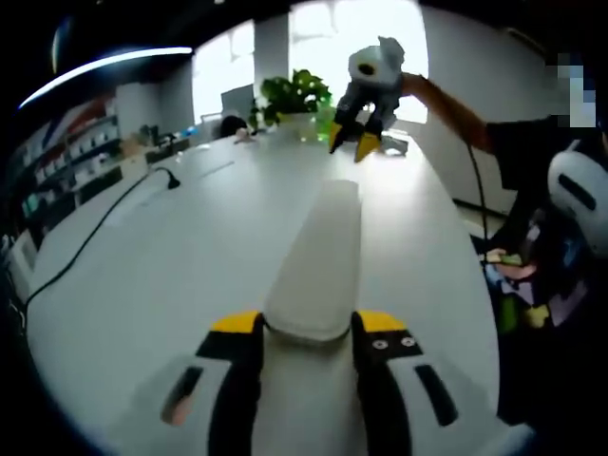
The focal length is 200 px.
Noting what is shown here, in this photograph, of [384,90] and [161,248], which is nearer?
[161,248]

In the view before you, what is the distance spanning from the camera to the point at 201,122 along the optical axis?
1.301 m

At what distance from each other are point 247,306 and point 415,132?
236.0 cm

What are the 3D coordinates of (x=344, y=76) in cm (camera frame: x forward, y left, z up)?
(187.9, -42.1, 178.7)

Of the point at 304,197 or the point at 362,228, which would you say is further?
the point at 304,197

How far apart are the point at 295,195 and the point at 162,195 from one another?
0.313 m

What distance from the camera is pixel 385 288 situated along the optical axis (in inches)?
6.33

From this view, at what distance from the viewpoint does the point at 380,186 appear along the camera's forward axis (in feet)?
1.169

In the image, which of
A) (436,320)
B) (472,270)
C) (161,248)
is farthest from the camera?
(161,248)

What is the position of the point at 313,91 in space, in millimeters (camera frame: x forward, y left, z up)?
(772, -21, 617)

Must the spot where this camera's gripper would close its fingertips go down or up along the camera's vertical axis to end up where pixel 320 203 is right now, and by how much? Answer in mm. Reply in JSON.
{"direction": "up", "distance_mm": 76}

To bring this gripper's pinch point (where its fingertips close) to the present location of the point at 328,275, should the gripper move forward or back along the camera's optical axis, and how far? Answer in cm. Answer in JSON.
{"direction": "forward", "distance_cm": 2.0}

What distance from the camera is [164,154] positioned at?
2.312 m

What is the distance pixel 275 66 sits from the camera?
6.723ft

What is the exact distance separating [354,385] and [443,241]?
20.2 cm

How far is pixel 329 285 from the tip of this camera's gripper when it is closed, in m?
0.022

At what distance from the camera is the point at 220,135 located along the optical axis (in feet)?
4.903

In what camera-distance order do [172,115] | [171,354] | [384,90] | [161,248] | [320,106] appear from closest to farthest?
1. [171,354]
2. [161,248]
3. [384,90]
4. [320,106]
5. [172,115]

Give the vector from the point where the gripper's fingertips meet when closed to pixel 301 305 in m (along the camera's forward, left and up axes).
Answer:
(-0.004, 0.002, -0.001)

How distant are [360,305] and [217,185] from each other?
1.174ft

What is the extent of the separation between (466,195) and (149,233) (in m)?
2.704

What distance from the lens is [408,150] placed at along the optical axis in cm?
73.0

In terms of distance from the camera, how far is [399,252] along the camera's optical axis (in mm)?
201

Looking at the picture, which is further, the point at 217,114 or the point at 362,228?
the point at 217,114

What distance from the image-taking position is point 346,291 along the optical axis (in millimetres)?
132

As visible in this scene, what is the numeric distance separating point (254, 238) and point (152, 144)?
2.915 metres

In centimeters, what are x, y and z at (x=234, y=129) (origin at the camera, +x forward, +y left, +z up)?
(148.1, 64.6, 81.8)
